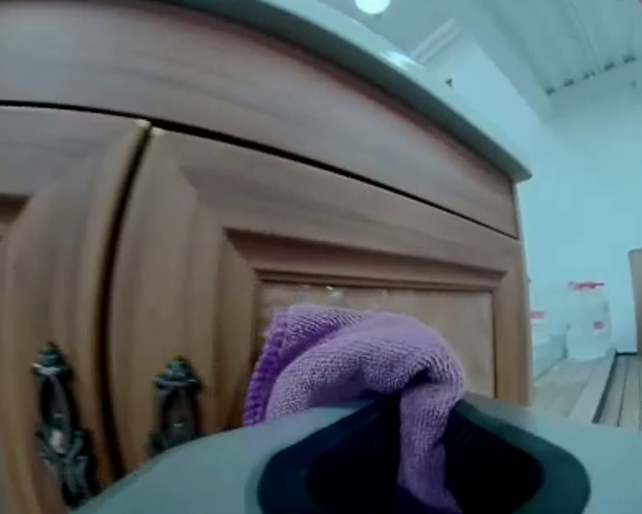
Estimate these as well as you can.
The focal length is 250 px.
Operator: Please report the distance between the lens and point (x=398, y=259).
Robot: 12.5 centimeters.
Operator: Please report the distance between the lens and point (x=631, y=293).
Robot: 97.6 centimeters.
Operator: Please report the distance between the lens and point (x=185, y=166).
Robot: 9.1 centimeters.
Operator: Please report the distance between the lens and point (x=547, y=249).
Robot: 177.5 centimeters.
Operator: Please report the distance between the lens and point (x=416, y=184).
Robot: 14.0 centimeters.
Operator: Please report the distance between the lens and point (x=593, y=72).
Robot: 116.4 centimeters.
